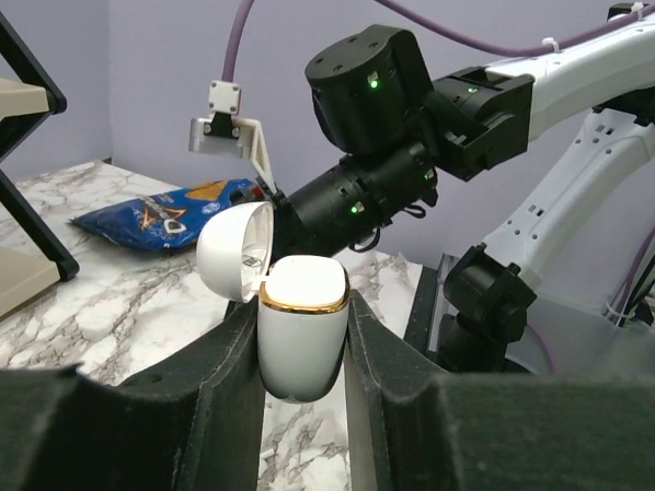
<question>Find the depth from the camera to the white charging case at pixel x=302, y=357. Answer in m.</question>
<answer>0.098 meters</answer>
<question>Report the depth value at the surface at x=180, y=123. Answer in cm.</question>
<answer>86.5 centimeters</answer>
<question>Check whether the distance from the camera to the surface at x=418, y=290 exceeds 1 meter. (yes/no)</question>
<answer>no</answer>
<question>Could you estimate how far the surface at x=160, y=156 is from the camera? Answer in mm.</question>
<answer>910 millimeters</answer>
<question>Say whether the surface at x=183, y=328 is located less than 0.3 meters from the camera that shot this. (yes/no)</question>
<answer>no</answer>
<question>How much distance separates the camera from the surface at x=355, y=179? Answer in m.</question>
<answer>0.300 meters</answer>
